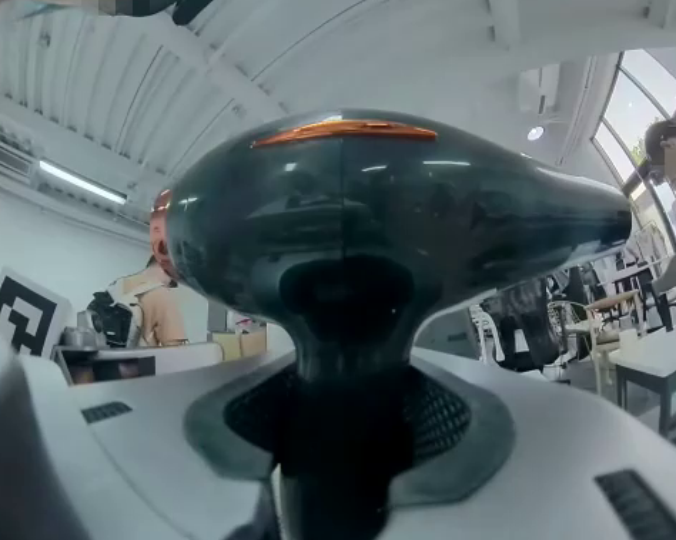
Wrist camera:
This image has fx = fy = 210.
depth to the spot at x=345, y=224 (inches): 2.3
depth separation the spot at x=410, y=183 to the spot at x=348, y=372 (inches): 0.8
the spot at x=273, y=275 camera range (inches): 2.7
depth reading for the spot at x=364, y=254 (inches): 2.5
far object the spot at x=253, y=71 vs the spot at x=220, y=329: spot at x=220, y=329
